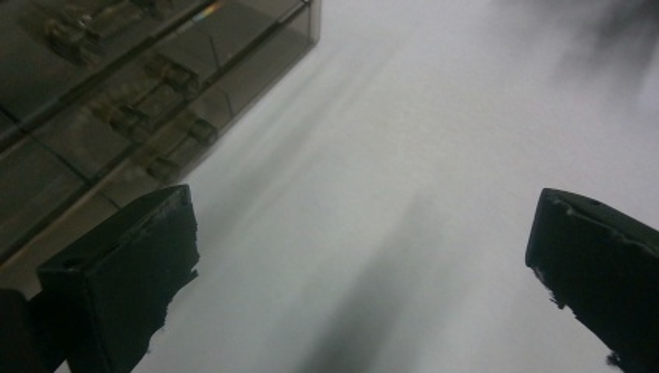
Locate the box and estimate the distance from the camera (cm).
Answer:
[117, 94], 11.3 cm

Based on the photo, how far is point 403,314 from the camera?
0.145 meters

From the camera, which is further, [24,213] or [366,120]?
[366,120]

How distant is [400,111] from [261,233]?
107mm

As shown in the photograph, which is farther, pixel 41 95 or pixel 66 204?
pixel 66 204

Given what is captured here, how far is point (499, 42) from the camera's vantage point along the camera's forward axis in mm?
235

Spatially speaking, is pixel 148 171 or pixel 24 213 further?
pixel 148 171

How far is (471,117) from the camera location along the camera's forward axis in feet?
0.658

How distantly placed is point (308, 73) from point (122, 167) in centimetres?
11.9

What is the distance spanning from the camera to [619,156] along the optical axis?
0.640ft

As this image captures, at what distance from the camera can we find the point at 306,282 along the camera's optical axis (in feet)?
0.486

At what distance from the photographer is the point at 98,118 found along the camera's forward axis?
112 millimetres

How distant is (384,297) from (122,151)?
0.122m

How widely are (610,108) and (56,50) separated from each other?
28.2 centimetres

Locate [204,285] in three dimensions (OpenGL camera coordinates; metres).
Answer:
(-0.053, -0.043, -0.144)

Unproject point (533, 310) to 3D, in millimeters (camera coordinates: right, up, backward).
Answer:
(93, -56, -150)

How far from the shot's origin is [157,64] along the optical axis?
4.73 inches

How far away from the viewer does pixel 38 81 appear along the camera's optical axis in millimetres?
90
